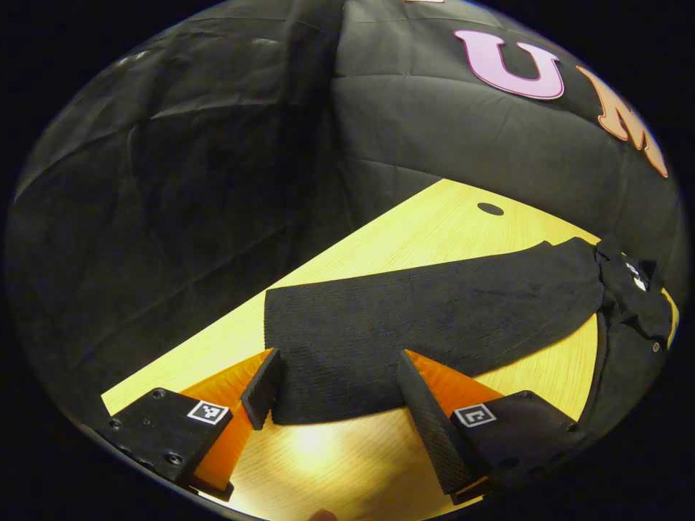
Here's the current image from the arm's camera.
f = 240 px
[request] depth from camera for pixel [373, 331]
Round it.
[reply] 15 centimetres
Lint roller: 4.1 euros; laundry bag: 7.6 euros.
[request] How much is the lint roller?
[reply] 4.1 euros
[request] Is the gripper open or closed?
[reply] The gripper is open.
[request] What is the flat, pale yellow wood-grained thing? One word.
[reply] Table
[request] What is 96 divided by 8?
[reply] It's 12
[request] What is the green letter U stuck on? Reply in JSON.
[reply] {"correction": "The letter U is pink or light purple, not green", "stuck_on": "dark fabric backdrop"}
